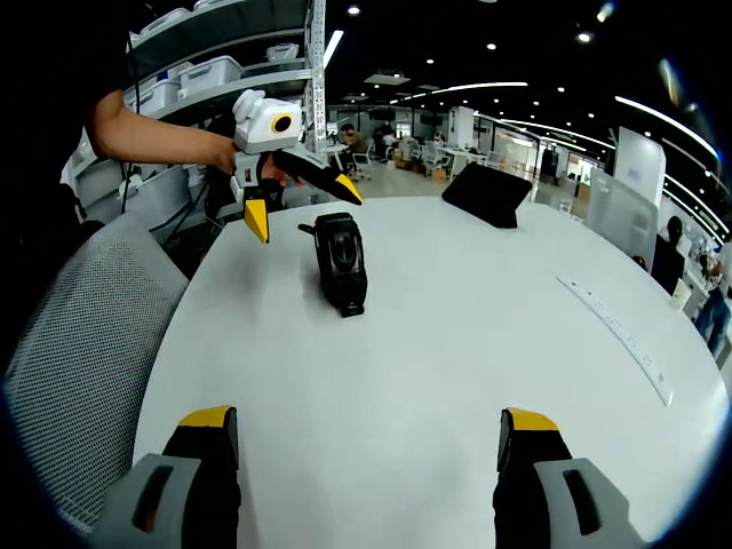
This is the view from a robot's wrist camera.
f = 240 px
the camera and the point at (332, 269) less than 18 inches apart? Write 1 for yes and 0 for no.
1
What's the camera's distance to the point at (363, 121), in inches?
191.1 inches
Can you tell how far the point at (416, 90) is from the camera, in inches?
170.2 inches
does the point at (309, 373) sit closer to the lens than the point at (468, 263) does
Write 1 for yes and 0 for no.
1
